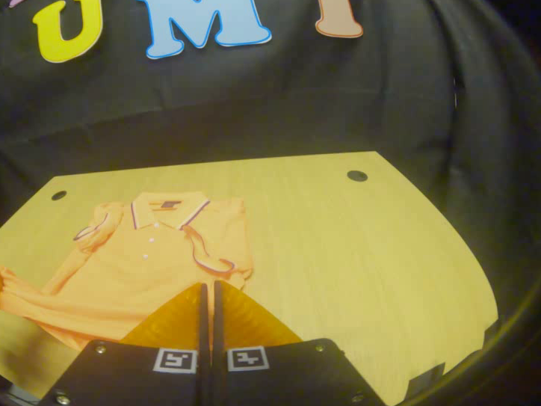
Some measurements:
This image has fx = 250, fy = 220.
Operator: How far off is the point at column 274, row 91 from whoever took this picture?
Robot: about 574 mm
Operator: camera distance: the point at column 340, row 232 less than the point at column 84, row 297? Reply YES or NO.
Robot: NO
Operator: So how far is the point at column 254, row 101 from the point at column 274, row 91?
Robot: about 63 mm
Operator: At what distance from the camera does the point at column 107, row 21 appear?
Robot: about 349 mm
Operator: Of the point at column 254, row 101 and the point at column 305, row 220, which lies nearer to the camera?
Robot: the point at column 305, row 220
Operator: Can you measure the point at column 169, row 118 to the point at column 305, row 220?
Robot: about 468 mm
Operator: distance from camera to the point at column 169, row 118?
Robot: about 573 mm
